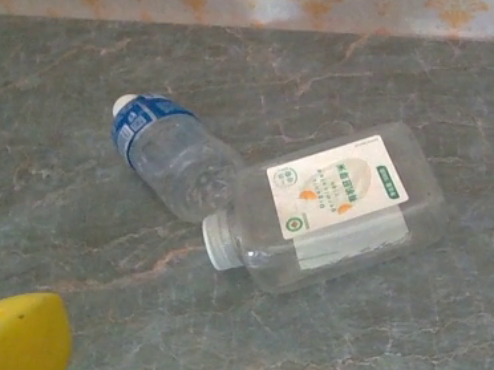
**If the white-labelled bottle seen at (333, 208) were pushed a little toward the left edge of the frame, would it get farther from the centre?**
No.

**If the camera were pointing due north, would the white cap seen at (223, 255) be west or east of the white-labelled bottle seen at (333, 208)?**
West.

